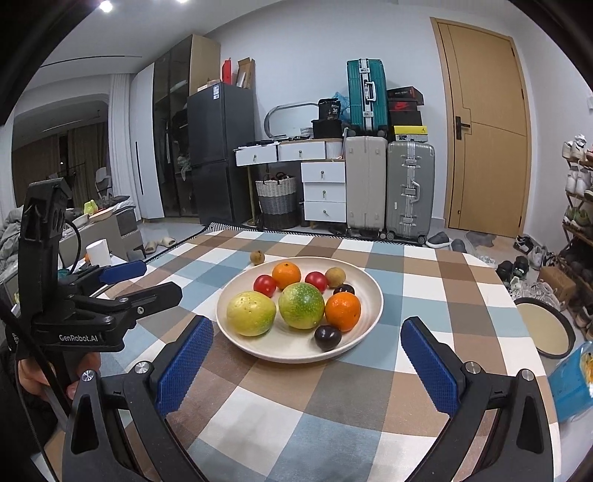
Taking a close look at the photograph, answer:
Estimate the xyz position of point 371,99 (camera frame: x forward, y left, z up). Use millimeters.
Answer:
(1271, -449, 1099)

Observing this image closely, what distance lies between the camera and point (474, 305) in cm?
24.7

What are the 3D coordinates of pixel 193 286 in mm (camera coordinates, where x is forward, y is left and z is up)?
(337, 187, -49)

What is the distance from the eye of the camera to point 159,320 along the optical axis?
0.849 feet

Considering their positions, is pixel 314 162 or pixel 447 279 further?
pixel 314 162

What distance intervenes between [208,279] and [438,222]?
207.1 centimetres

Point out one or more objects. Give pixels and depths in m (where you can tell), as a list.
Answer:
- cream plate (371, 315)
- green guava (301, 305): 0.218 m
- round tray (545, 326)
- yellow guava (251, 313): 0.211 m
- blue bag (571, 378)

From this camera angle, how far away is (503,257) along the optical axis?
1236 mm

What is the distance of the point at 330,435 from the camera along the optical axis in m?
0.131

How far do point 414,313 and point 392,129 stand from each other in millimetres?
1610

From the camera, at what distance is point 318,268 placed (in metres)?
0.342

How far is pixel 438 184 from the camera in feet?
5.674

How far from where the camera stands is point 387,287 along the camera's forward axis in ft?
1.015

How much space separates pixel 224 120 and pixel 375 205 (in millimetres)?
1499

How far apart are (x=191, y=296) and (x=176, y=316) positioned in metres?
0.049

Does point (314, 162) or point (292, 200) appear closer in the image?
point (314, 162)

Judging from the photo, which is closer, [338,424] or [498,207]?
[338,424]

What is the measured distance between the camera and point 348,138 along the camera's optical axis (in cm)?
144.5
